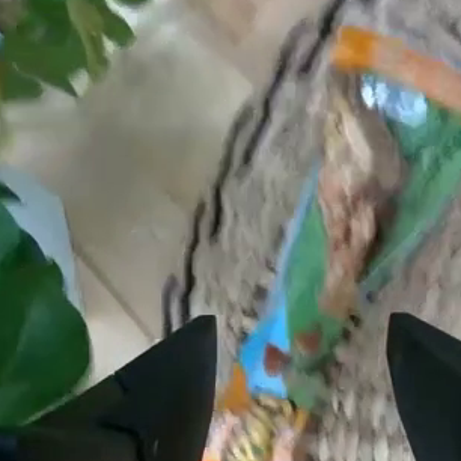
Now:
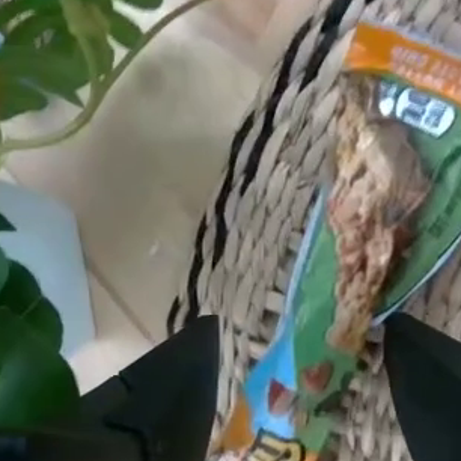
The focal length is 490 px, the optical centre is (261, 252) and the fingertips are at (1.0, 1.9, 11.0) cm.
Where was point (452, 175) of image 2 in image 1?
[426, 159]
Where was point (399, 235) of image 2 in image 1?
[380, 211]
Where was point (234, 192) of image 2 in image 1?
[231, 175]
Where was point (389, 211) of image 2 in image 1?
[370, 189]
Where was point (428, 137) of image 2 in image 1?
[404, 125]
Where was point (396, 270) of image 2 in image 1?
[377, 242]
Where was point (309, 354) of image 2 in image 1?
[300, 317]
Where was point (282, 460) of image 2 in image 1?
[276, 417]
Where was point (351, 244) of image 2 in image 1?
[337, 218]
